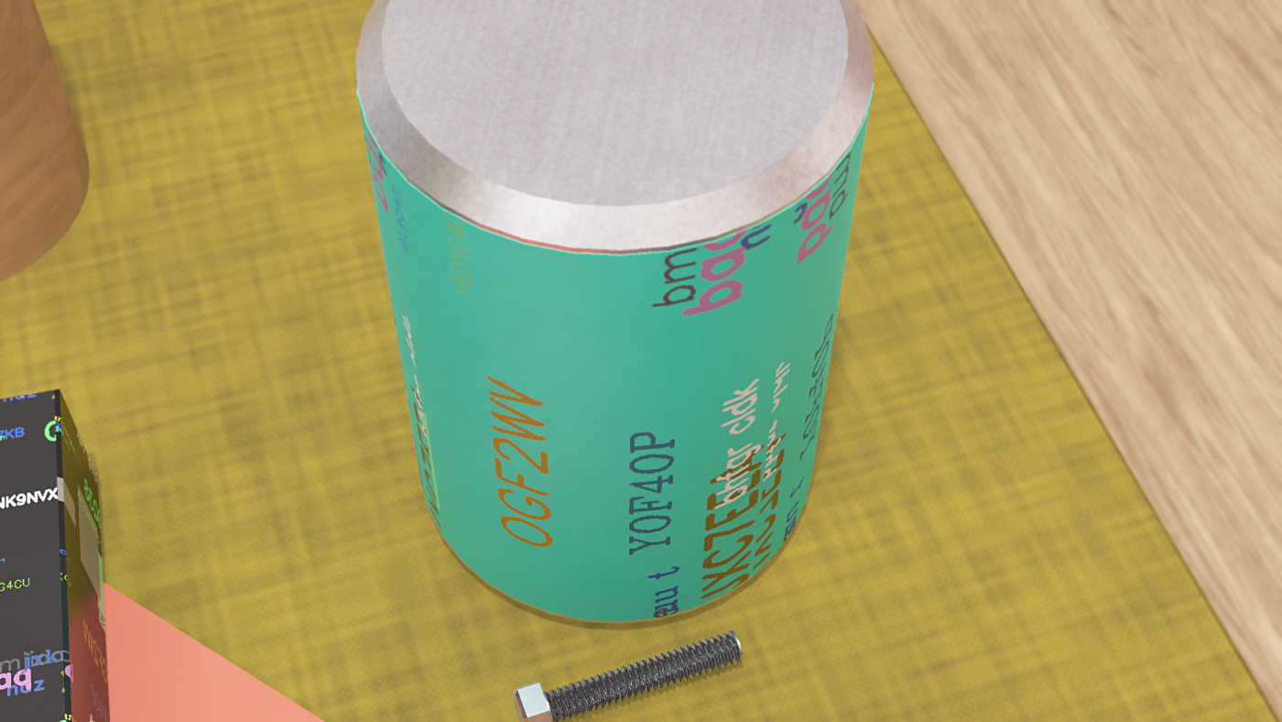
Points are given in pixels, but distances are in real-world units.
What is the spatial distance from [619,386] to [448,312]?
0.03m

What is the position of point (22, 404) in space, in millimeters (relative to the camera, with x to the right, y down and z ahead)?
(-107, 7, 310)

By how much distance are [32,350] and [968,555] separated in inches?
7.36

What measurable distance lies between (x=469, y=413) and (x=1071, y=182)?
3.324 ft

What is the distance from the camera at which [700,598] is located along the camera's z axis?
316mm

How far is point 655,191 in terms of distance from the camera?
0.24 m

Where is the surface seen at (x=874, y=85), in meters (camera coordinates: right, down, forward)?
(0.052, -0.062, 0.403)

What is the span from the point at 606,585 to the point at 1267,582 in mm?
831

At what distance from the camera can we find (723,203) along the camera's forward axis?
9.33 inches

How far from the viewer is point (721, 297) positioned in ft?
0.81

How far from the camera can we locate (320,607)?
1.060 ft

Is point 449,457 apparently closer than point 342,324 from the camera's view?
Yes

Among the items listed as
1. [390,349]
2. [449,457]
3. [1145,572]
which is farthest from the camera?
[390,349]

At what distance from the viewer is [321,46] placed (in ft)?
1.34

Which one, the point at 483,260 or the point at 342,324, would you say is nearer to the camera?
the point at 483,260

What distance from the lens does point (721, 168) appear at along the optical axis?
0.24m

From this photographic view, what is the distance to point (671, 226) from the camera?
236mm

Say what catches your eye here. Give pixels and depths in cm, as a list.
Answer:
- can (614, 278): 24.0 cm
